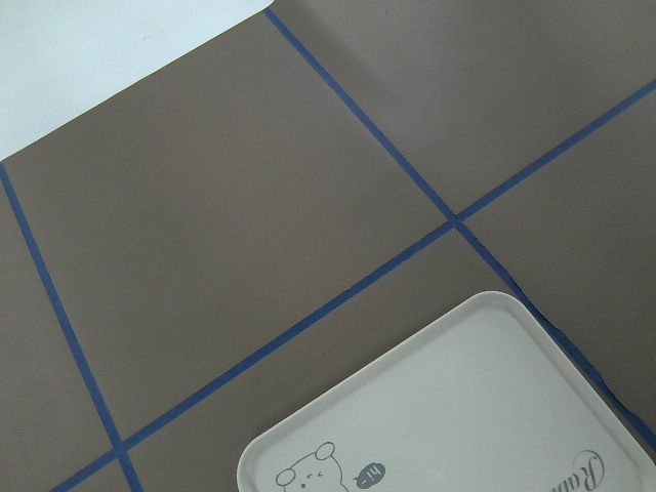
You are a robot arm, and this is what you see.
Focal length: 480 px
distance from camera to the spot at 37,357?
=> 49.5 cm.
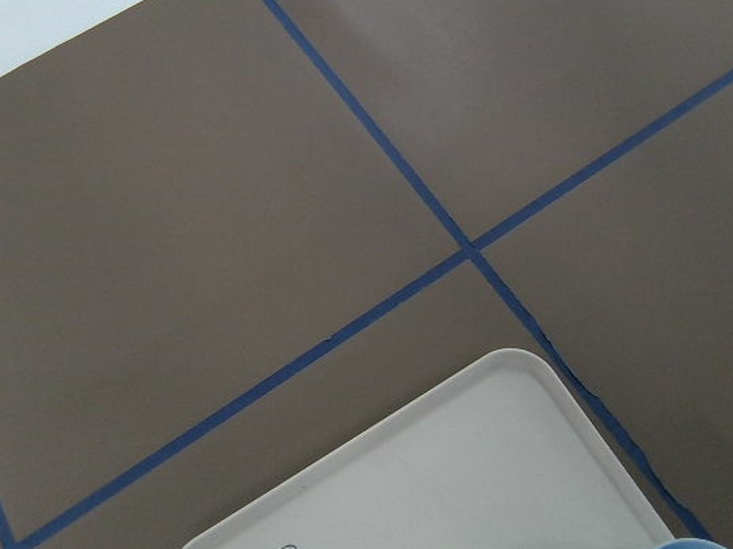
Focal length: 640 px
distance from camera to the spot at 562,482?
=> 44.2 cm.
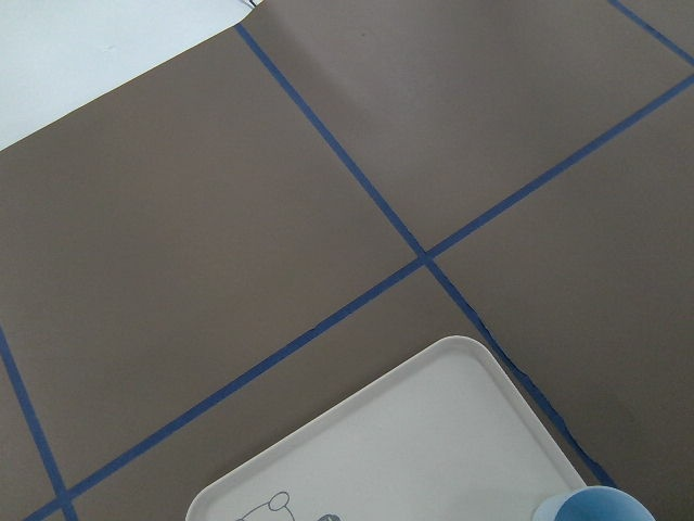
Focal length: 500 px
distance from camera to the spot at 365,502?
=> 43.0 cm.
